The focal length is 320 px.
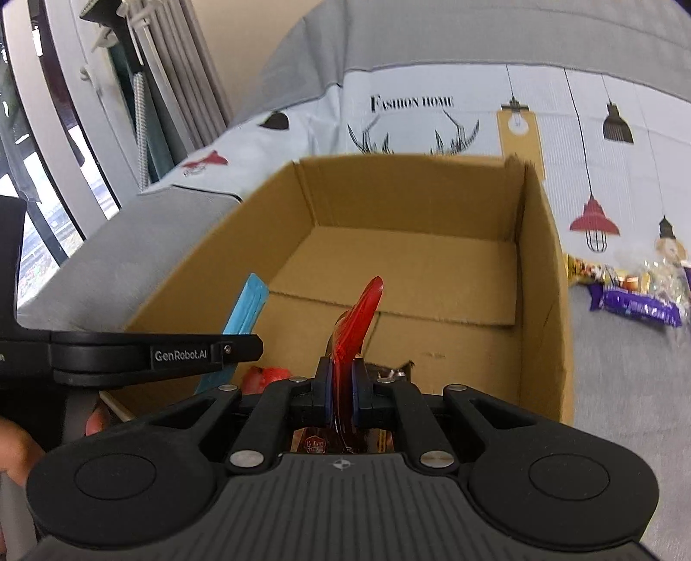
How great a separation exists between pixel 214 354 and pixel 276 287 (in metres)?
0.177

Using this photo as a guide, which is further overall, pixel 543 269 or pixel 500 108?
pixel 500 108

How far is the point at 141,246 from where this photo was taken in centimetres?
27.1

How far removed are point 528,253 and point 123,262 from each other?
376 mm

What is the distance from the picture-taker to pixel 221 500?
0.044 meters

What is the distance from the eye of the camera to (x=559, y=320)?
0.145 m

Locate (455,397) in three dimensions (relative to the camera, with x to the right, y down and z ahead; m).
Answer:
(0.031, 0.030, 0.084)

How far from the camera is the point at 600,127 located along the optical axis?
0.304 meters

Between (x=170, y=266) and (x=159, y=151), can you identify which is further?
(x=159, y=151)

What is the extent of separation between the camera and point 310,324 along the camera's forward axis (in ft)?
1.008

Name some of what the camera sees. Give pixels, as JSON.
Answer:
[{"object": "red packet", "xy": [359, 319]}, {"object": "grey bed", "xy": [626, 389]}]

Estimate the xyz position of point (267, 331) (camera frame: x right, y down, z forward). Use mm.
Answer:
(-78, 39, 314)

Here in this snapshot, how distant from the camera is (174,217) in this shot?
0.302 metres

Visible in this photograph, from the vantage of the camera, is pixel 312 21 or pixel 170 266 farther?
pixel 312 21

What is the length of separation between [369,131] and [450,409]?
441mm

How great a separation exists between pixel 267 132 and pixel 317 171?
15.7cm

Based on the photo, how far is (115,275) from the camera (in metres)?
0.243

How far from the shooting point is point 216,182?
13.76 inches
